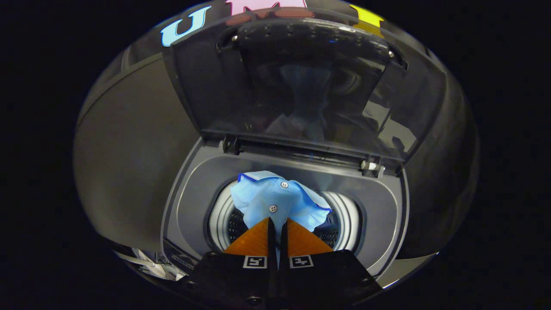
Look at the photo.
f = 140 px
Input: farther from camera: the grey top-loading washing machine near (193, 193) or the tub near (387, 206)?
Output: The grey top-loading washing machine.
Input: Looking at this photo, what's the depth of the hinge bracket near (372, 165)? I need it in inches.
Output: 7.4 in.
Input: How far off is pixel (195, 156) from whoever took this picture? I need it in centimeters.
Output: 25.4 cm.
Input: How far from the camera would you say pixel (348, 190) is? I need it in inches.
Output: 8.9 in.
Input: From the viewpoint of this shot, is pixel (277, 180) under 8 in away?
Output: Yes.
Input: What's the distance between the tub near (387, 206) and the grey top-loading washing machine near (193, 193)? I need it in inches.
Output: 12.9 in.
